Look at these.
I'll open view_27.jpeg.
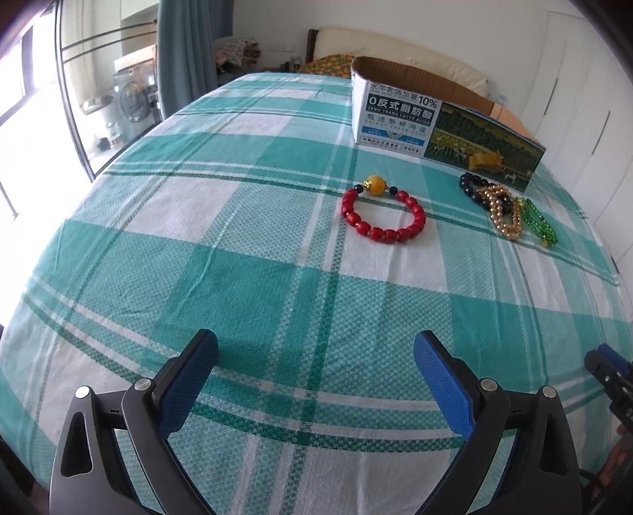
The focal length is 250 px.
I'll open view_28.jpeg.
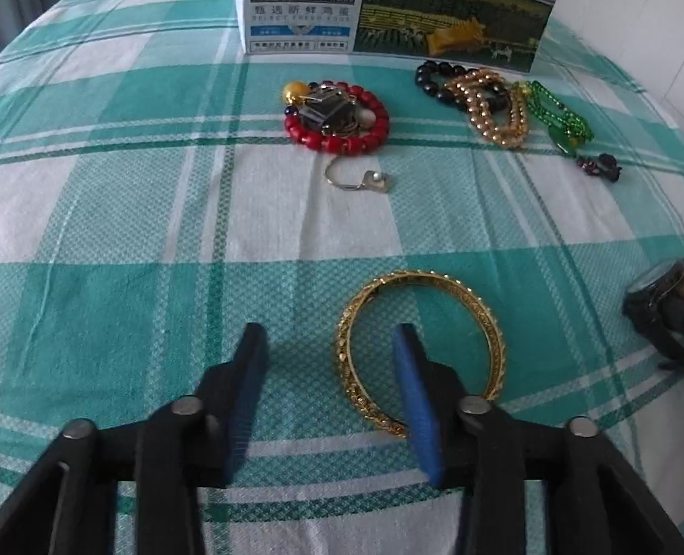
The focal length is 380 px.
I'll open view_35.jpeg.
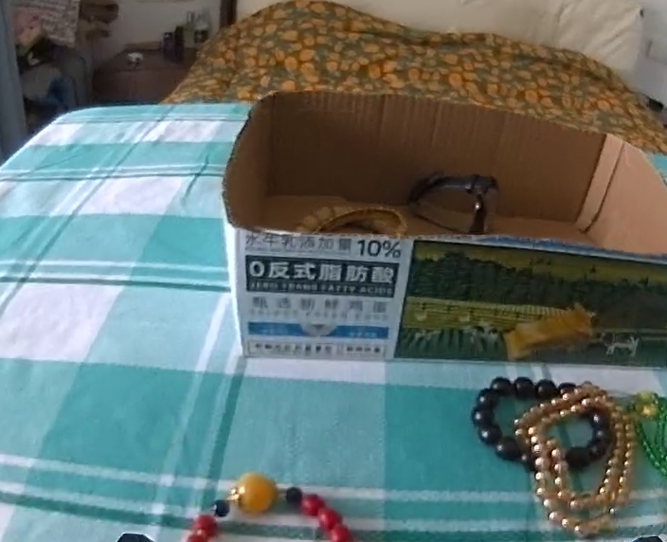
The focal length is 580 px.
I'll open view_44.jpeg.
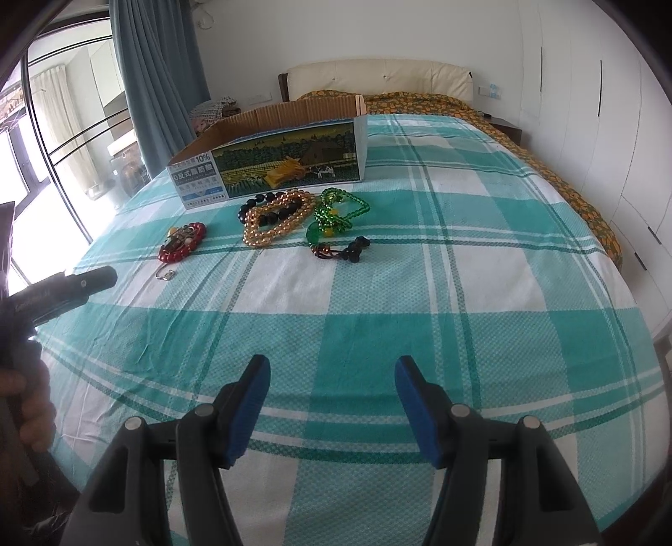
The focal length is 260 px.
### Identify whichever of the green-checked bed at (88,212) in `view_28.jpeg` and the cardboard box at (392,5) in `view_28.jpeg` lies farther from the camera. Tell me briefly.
The more distant is the cardboard box.

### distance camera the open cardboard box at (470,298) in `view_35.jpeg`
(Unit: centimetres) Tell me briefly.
It's roughly 30.3 cm from the lens.

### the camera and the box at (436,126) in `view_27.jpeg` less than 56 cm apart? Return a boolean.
true

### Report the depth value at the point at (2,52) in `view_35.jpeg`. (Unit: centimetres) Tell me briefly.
It's 157.3 cm away.

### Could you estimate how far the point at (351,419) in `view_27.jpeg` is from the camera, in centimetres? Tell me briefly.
Somewhere near 9.7 cm.

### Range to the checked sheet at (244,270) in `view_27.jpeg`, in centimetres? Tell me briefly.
Roughly 14.4 cm from the viewpoint.

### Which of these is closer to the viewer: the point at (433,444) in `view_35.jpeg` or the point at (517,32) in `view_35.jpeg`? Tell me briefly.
The point at (433,444) in `view_35.jpeg` is closer to the camera.

